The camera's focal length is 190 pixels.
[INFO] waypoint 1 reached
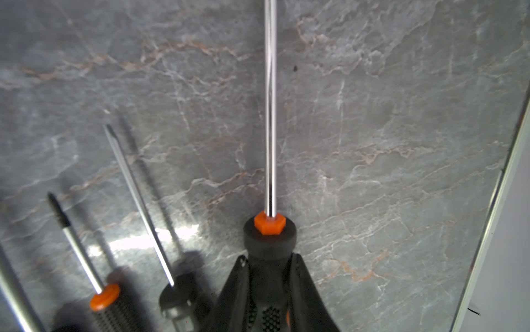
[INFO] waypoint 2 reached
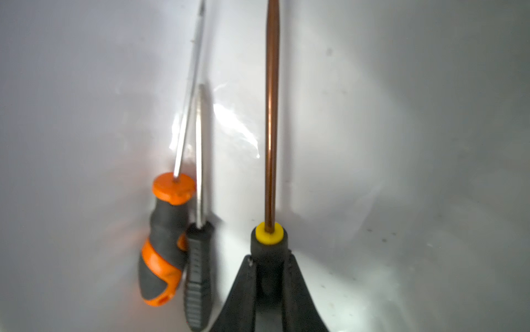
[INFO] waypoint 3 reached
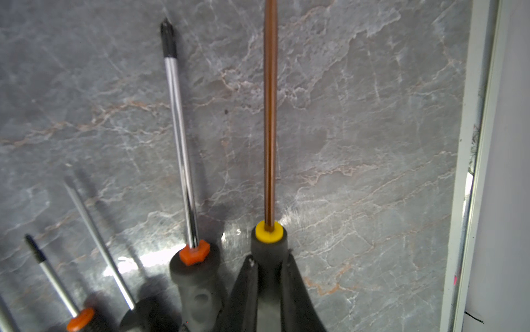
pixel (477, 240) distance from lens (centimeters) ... 22
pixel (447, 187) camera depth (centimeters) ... 13
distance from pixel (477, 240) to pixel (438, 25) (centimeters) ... 25
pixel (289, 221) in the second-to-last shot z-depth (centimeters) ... 11
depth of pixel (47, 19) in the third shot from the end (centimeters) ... 6
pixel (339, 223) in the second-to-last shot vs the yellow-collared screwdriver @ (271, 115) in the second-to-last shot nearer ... yellow-collared screwdriver @ (271, 115) in the second-to-last shot
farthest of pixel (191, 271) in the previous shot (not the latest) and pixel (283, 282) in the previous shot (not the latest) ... pixel (191, 271) in the previous shot (not the latest)
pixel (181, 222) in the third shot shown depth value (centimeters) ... 10
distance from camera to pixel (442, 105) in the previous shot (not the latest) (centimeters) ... 8
